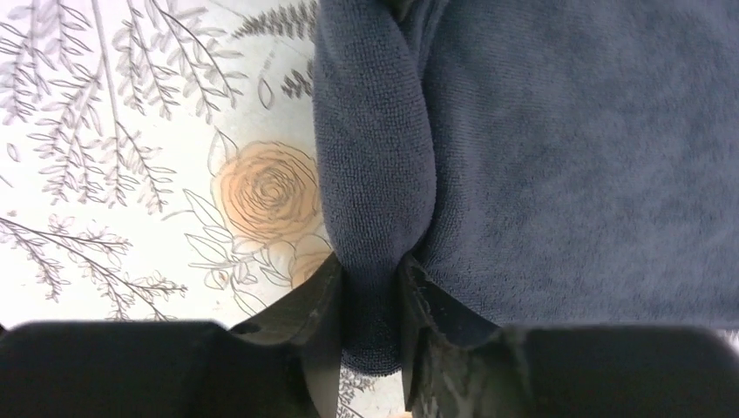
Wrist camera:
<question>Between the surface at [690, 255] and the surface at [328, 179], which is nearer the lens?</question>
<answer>surface at [328, 179]</answer>
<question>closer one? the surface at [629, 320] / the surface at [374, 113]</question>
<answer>surface at [374, 113]</answer>
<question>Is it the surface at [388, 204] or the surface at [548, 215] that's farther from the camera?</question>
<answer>surface at [548, 215]</answer>
